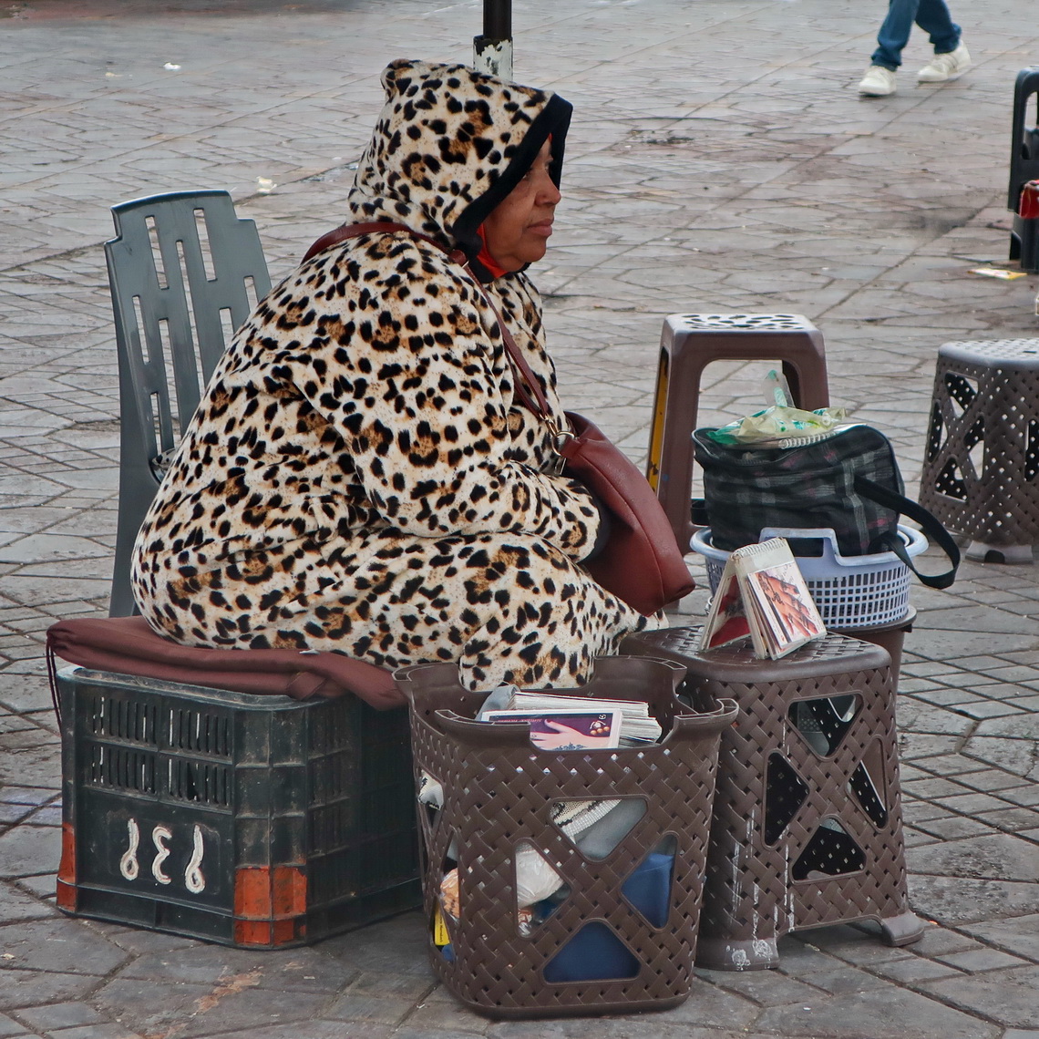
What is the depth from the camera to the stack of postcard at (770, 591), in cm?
599.2
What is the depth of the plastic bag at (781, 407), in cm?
705.9
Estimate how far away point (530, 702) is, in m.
5.41
